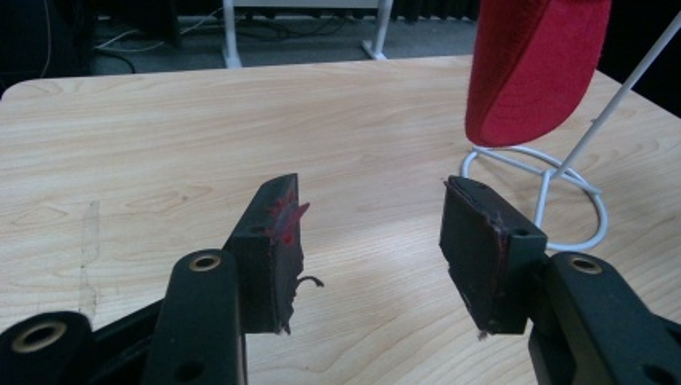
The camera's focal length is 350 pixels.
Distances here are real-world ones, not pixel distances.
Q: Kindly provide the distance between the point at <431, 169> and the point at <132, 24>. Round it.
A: I get 1.69 metres.
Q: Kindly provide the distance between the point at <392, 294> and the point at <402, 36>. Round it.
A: I get 2.18 metres.
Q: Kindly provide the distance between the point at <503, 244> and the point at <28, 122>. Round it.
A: I get 0.40 metres.
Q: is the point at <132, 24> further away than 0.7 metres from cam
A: Yes.
